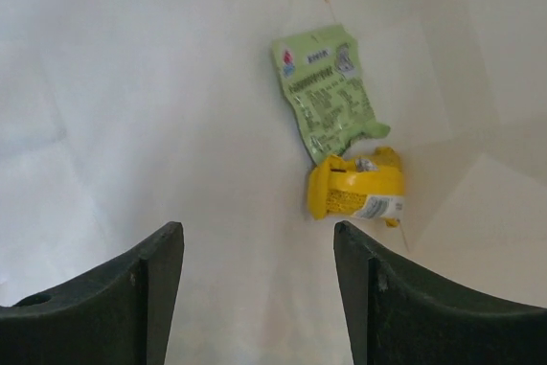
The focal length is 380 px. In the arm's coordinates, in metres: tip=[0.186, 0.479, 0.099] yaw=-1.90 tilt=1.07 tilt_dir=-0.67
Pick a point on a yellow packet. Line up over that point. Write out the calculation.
Yellow packet: at (355, 184)
Where the gripper would land: (183, 226)
Gap right in the picture ≈ 0.105 m
Gap up in the picture ≈ 0.026 m
Picture right, in the arm's axes = (cos(yaw), sin(yaw)) = (cos(-1.90), sin(-1.90)) = (-0.323, -0.946)
Picture up, in the arm's axes = (-sin(yaw), cos(yaw)) = (0.946, -0.323)
Move = gap right × picture right + gap up × picture up = 0.105 × (-0.323, -0.946) + 0.026 × (0.946, -0.323) = (-0.009, -0.108) m
Goal = tip + move = (0.186, 0.479) + (-0.009, -0.108) = (0.177, 0.371) m
Distance to move = √((-0.009)² + (-0.108)²) = 0.108 m
Lined up to begin with (within 0.02 m)? 0.108 ≥ 0.02, so no
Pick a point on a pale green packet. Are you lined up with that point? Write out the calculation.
Pale green packet: at (327, 98)
Where the gripper would land: (183, 226)
Gap right in the picture ≈ 0.105 m
Gap up in the picture ≈ 0.092 m
Picture right, in the arm's axes = (cos(yaw), sin(yaw)) = (cos(-1.90), sin(-1.90)) = (-0.323, -0.946)
Picture up, in the arm's axes = (-sin(yaw), cos(yaw)) = (0.946, -0.323)
Move = gap right × picture right + gap up × picture up = 0.105 × (-0.323, -0.946) + 0.092 × (0.946, -0.323) = (0.053, -0.129) m
Goal = tip + move = (0.186, 0.479) + (0.053, -0.129) = (0.239, 0.350) m
Distance to move = √(0.053² + (-0.129)²) = 0.139 m
Lined up (within 0.02 m)? 0.139 ≥ 0.02, so no
